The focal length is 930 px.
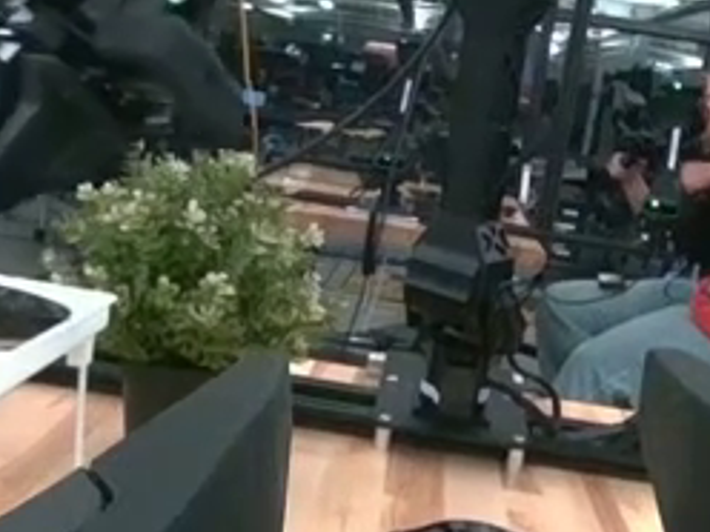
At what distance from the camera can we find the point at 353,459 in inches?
28.41

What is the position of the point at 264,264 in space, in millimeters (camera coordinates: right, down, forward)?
(-59, -1, 614)

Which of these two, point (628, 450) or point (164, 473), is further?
point (628, 450)

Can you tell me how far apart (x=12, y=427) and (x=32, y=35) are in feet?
1.27

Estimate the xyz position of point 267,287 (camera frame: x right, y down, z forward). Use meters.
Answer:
(-0.057, 0.014, 0.617)

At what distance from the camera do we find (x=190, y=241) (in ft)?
1.97

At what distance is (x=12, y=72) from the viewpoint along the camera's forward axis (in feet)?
1.30

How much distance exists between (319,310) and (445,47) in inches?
8.77

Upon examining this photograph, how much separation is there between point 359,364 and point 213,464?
32.92 inches

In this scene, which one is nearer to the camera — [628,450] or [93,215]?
[93,215]

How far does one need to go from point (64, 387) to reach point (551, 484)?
40.9cm

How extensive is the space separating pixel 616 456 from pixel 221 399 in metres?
0.72

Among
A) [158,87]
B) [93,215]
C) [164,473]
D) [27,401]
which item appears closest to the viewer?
[164,473]

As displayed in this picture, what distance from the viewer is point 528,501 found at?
2.250 ft

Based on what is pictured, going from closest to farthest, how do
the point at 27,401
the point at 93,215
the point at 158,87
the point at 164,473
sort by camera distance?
the point at 164,473 → the point at 158,87 → the point at 93,215 → the point at 27,401

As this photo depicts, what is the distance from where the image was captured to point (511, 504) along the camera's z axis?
2.238 ft

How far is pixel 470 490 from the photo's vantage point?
0.70 m

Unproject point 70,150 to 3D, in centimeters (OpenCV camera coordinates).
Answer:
(-12.6, -5.2, 41.4)

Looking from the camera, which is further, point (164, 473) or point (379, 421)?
point (379, 421)

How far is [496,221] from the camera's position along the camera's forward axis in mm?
734

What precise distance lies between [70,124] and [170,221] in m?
0.20

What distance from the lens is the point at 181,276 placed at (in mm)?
602

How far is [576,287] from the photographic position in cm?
258.2
